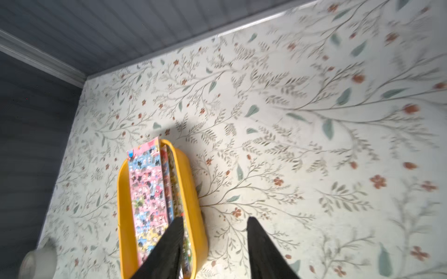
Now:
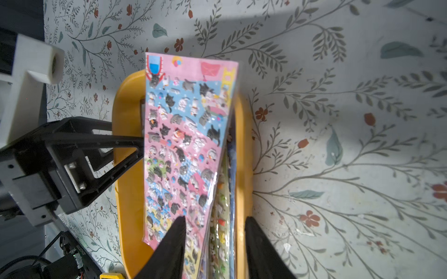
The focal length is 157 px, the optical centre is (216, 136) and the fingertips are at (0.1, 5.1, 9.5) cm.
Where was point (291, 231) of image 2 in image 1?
[230, 223]
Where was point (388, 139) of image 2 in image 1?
[256, 164]
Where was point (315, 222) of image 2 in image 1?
[239, 213]
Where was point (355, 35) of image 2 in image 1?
[237, 126]
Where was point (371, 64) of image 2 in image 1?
[244, 136]
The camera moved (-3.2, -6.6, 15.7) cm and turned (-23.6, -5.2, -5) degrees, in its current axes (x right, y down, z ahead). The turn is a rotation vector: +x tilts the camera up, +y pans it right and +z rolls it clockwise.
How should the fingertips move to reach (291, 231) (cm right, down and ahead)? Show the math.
Match in image 1: (230, 223)
Lens distortion: small
With the camera's turn undone = (230, 223) rotated by (23.6, 5.2, 5) degrees = (238, 153)
Shift in y = 153 - 231 = -78 px
Pixels from centre = 153 - 136 = 17 px
Depth = (focal length × move down - pixels from centre × move ahead) / shift = (157 × (-6.6) - 17 × 15.7) / (-78) = (-1036.2 - 266.9) / (-78) = -1303.1 / (-78) = 16.7 cm
Right of the camera ≈ 8.1 cm
Down from the camera ≈ 9.4 cm
From the fingertips = (right, down, depth) - fingertips = (8.1, 9.4, 16.7) - (0.1, 5.1, 9.5) = (8.0, 4.3, 7.2) cm
Between the fingers? no
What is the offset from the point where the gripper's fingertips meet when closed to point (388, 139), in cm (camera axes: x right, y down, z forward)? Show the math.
Match in image 1: (256, 164)
Lens distortion: small
With the camera's turn undone = (256, 164) rotated by (23.6, 5.2, 5) degrees = (272, 102)
Shift in x = 272 - 388 = -116 px
Pixels from centre = 272 - 216 = 56 px
Depth = (focal length × move right - pixels from centre × move ahead) / shift = (157 × (-3.2) - 56 × 15.7) / (-116) = (-502.4 - 879.2) / (-116) = -1381.6 / (-116) = 11.9 cm
Right of the camera = (x - centre x) × depth / focal length = (388 - 216) × 11.9 / 157 = 13.0 cm
Down from the camera = (y - centre y) × depth / focal length = (139 - 136) × 11.9 / 157 = 0.2 cm
From the fingertips = (right, down, depth) - fingertips = (13.0, 0.2, 11.9) - (0.1, 5.1, 9.5) = (12.9, -4.9, 2.4) cm
Between the fingers? no
